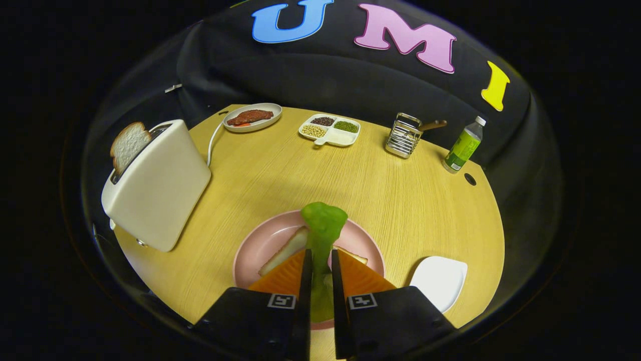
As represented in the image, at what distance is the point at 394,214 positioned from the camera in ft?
0.909

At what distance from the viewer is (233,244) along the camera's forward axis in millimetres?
211

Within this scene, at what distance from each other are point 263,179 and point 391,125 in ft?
1.718

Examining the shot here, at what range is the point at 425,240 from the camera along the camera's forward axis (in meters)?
0.241

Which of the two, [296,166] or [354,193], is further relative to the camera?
[296,166]

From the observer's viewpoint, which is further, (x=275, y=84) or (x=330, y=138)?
(x=275, y=84)

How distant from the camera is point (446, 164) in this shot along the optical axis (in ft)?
1.260

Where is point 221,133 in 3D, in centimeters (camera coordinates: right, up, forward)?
(-34.2, 20.3, 43.8)

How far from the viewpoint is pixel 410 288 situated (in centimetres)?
6.5

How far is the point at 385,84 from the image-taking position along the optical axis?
0.432 meters

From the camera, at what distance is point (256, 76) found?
19.36 inches

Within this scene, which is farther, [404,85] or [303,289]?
[404,85]

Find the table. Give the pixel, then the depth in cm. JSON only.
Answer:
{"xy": [400, 200], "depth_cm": 30.0}

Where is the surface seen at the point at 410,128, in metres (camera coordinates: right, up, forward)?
(0.203, 0.160, 0.328)

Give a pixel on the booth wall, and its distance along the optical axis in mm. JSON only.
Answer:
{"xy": [325, 80], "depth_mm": 473}

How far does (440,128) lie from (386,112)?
0.240 meters

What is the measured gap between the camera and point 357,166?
35.8 centimetres

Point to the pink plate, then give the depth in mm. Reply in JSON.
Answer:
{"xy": [260, 245], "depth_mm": 199}

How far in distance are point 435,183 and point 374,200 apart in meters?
0.193

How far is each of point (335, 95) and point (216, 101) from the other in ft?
2.123
